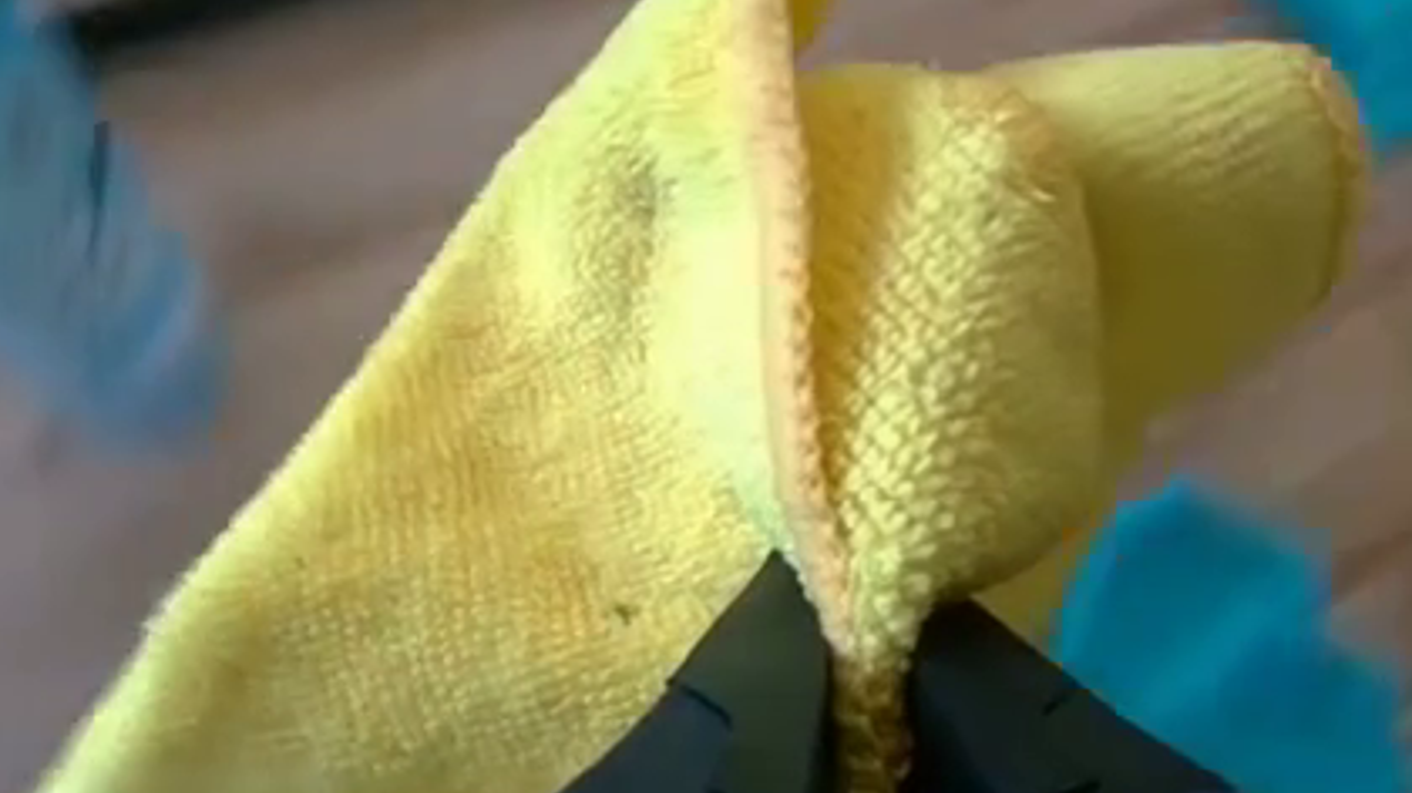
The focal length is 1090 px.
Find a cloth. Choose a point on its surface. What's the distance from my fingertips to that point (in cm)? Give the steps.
Where the fingertips would meet: pixel (848, 607), depth ~ 11.0 cm
Cloth: pixel (1191, 640), depth ~ 35.8 cm
Forward = object depth - fingertip depth = 35.8 - 11.0 = 24.8 cm
Right of the fingertips ~ 13.7 cm
Down from the fingertips ~ 5.5 cm
Distance = sqrt(forward**2 + right**2 + down**2) = sqrt(24.8**2 + 13.7**2 + 5.5**2) = 28.9 cm
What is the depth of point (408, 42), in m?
0.389
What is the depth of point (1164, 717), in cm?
34.8
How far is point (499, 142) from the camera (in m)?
0.385
